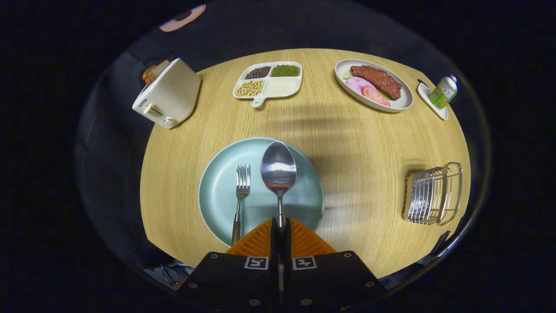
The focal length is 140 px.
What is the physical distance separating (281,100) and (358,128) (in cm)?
17.1

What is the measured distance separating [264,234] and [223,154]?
0.178 m

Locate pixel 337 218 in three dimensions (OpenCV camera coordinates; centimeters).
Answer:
(8.9, 10.4, 19.8)

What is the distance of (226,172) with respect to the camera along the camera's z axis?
0.793 ft

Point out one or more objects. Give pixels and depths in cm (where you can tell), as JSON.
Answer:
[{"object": "fork", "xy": [241, 191], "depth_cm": 22.9}, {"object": "toaster", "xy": [167, 94]}, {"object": "spoon", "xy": [278, 171], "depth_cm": 15.9}, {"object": "desk", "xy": [356, 143], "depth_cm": 22.4}, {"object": "wire cutlery holder", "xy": [431, 194]}, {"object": "divided dish", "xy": [267, 81], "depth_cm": 28.6}]

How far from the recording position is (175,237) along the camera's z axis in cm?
24.3

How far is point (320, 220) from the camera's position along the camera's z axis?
175 millimetres

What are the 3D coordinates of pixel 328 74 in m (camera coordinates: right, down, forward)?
(0.119, -0.257, 0.285)

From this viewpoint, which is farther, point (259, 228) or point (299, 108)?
point (299, 108)

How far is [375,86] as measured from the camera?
0.760ft

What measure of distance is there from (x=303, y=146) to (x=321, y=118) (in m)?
0.074

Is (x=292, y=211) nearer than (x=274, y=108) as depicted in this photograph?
Yes

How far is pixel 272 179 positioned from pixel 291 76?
28.9cm

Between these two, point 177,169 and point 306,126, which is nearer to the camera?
point 306,126

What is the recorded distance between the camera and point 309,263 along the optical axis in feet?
0.197

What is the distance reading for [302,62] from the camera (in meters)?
0.317

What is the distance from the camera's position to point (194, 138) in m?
0.298

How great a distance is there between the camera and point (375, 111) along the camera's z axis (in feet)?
0.764
